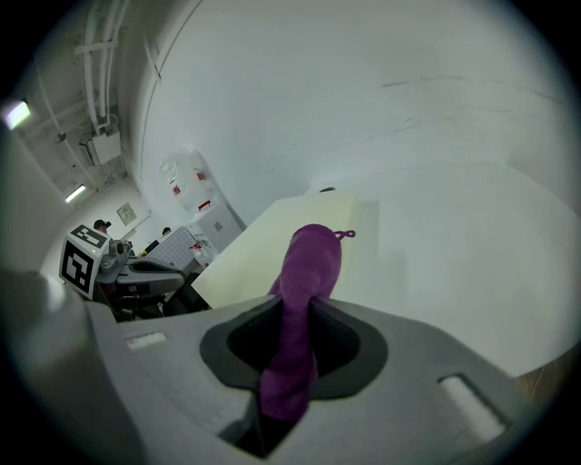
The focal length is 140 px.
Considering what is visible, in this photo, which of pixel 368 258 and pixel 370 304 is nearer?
pixel 370 304

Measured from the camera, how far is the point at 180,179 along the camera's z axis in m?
0.791

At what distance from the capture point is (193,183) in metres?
0.869

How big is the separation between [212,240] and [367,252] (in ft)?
3.376

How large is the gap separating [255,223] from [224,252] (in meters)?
0.106

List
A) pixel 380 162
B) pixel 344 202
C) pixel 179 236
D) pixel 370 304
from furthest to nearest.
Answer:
pixel 179 236
pixel 380 162
pixel 344 202
pixel 370 304

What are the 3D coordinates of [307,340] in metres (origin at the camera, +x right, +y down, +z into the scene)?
(0.012, 0.085, 0.088)

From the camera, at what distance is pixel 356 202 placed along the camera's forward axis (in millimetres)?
268

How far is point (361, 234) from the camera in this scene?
0.259 metres

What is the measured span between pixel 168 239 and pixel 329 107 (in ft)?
8.789

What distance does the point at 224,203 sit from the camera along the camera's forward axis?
1.040 m

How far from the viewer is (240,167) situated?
0.776 m

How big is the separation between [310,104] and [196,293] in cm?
124.4

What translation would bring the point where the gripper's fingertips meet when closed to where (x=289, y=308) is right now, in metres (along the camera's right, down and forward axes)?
(0.005, 0.006, -0.013)

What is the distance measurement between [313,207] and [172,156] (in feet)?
3.642

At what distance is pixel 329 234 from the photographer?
0.120 meters

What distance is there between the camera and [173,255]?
1875mm

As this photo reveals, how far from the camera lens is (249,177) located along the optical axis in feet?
2.598

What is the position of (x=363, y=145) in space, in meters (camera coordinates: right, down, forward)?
(0.276, -0.323, 0.444)

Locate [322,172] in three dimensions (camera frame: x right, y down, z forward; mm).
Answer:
(140, -261, 587)

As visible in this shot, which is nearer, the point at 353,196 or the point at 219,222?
the point at 353,196

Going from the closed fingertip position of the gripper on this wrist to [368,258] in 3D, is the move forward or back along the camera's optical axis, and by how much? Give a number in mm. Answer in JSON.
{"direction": "forward", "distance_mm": 104}

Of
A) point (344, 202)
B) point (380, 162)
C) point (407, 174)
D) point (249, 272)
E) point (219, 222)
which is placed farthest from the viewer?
point (219, 222)

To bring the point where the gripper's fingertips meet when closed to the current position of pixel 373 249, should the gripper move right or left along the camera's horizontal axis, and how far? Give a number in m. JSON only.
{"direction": "right", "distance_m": 0.151}

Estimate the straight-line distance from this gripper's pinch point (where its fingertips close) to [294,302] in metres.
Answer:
0.015

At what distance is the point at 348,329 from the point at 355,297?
128 mm

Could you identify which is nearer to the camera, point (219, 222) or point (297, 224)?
point (297, 224)
